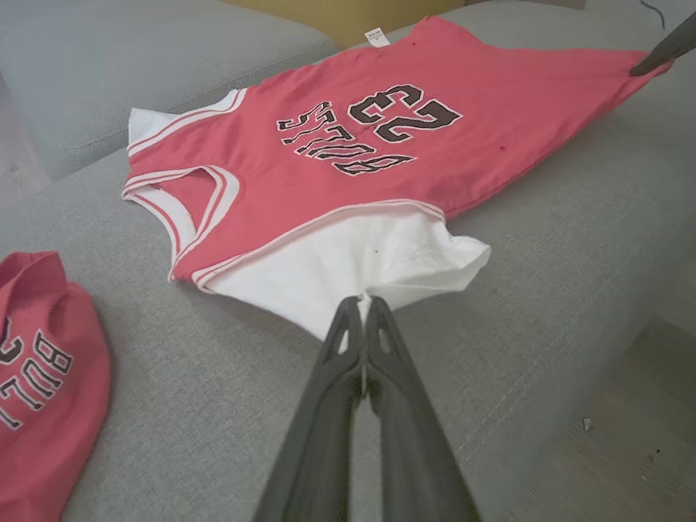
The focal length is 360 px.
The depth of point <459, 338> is 8.8 inches.
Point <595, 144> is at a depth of 12.9 inches.
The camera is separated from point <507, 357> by 8.7 inches.
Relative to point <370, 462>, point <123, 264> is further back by 4.1 inches.
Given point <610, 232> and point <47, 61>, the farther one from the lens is point <47, 61>.
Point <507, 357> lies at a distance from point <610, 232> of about 5.9 inches.
